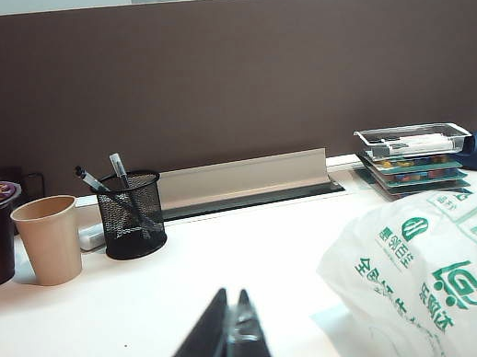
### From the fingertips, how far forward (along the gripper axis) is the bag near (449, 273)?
Something like 4.7 inches.

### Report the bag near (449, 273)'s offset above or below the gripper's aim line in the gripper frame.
It's 4.6 inches down in the gripper's frame.

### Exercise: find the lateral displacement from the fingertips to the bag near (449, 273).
I'd say 4.6 inches to the right.

